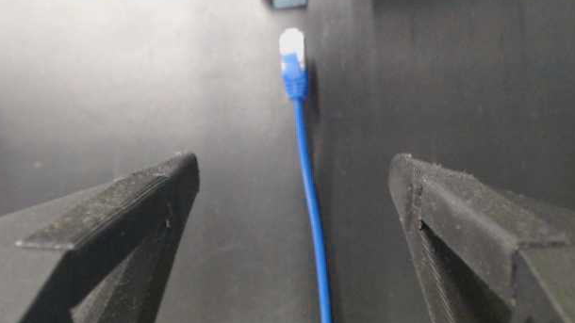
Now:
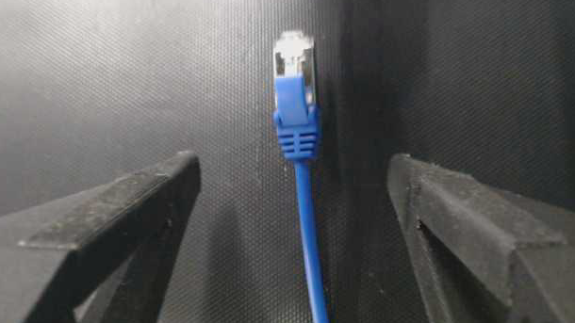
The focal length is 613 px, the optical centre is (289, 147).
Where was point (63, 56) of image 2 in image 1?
[159, 46]
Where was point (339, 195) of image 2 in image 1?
[319, 119]
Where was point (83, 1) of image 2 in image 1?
[170, 16]
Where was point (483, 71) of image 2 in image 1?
[400, 49]
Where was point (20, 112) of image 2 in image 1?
[134, 78]
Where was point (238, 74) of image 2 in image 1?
[261, 54]
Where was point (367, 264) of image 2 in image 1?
[334, 155]
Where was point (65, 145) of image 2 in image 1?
[161, 96]
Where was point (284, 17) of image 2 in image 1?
[287, 22]
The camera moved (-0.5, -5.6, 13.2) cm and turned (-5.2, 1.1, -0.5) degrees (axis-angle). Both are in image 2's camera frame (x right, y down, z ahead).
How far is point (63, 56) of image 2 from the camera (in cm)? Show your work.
In image 1: (159, 46)
Lens distortion: small
Without the rotation = (159, 46) rotated by (5.2, -1.1, 0.5) degrees = (145, -14)
Parallax in x = 145 - 63 = 82 px
Pixels from centre = 145 - 289 = -144 px
Depth = (focal length × move right - pixels from centre × move ahead) / parallax = (613 × (-0.5) - (-144) × 13.2) / 82 = (-306.5 - (-1900.8)) / 82 = 1594.3 / 82 = 19.4 cm
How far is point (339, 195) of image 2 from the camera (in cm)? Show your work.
In image 1: (319, 119)
Lens distortion: small
Without the rotation = (319, 119) rotated by (5.2, -1.1, 0.5) degrees = (308, 63)
Parallax in y = 63 - 195 = -132 px
Pixels from centre = 63 - 147 = -84 px
Depth = (focal length × move down - pixels from centre × move ahead) / parallax = (613 × (-5.6) - (-84) × 13.2) / (-132) = (-3432.8 - (-1108.8)) / (-132) = -2324 / (-132) = 17.6 cm
